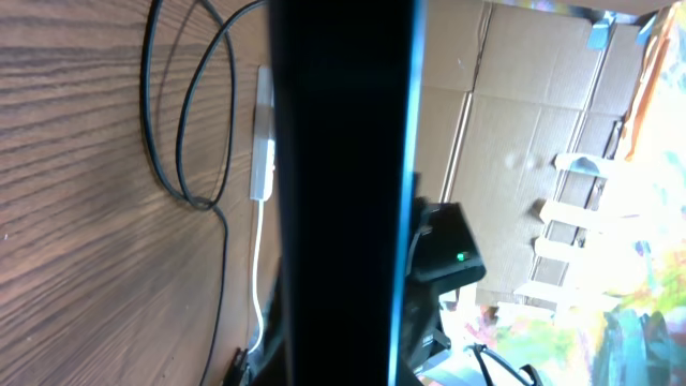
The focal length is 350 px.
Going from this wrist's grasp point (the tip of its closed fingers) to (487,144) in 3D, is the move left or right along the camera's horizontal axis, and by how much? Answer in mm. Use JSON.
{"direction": "right", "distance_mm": 380}

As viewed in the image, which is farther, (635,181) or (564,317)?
(564,317)

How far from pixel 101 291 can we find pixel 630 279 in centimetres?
129.4

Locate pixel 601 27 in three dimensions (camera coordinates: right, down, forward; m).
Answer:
(0.623, -0.401, 0.831)

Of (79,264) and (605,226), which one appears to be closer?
(79,264)

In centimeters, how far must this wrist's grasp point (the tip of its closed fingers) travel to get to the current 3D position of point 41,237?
16.3

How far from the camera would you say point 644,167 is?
919 millimetres

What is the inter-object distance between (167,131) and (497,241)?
0.945 meters

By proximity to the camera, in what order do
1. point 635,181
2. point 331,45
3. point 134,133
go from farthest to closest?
point 635,181
point 134,133
point 331,45

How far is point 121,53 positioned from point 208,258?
258mm

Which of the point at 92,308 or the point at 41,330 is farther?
the point at 92,308

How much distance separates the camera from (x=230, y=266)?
0.502 m

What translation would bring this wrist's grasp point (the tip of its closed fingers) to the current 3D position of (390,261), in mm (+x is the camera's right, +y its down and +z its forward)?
(8, -23, -41)

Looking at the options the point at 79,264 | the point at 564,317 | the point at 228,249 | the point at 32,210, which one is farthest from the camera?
the point at 564,317

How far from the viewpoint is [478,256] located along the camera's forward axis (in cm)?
29.2

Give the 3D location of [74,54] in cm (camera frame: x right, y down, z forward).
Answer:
(-13.4, -6.9, 17.1)

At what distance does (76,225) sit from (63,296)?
3.8 cm

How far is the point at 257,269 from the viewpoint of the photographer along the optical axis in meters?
0.669

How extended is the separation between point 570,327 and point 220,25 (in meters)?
1.244

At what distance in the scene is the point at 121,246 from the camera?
9.17 inches

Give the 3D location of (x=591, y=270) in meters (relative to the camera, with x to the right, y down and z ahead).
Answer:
(0.725, 0.226, 1.011)

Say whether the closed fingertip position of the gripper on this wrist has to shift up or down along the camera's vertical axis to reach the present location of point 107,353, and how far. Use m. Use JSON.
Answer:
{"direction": "down", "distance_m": 0.074}

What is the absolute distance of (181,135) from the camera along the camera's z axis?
26.0 centimetres

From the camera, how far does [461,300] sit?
1.055 metres

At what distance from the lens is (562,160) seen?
922 millimetres

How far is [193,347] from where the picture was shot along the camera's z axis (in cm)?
39.4

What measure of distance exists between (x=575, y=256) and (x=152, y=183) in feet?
3.660
